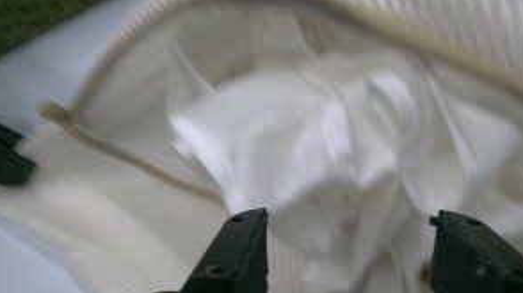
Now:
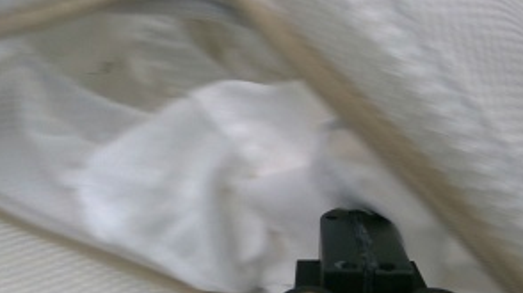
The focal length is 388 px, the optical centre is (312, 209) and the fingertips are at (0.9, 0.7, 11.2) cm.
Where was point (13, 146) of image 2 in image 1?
[165, 129]
